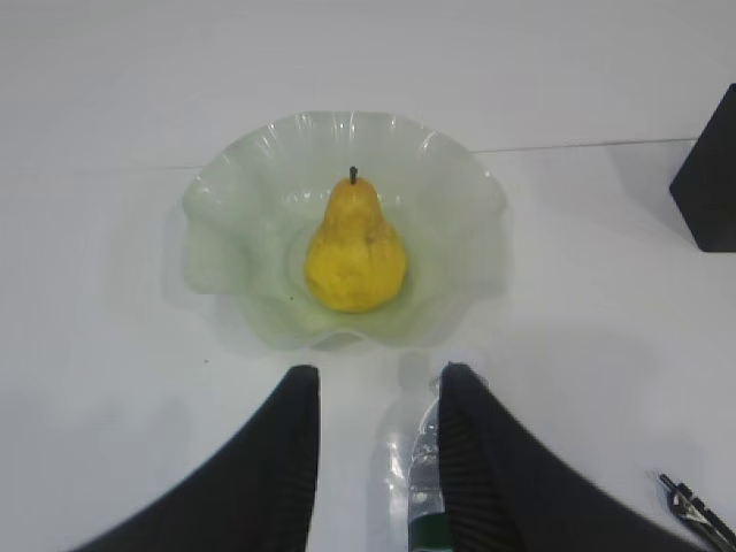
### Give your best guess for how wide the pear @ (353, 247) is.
6.2 cm

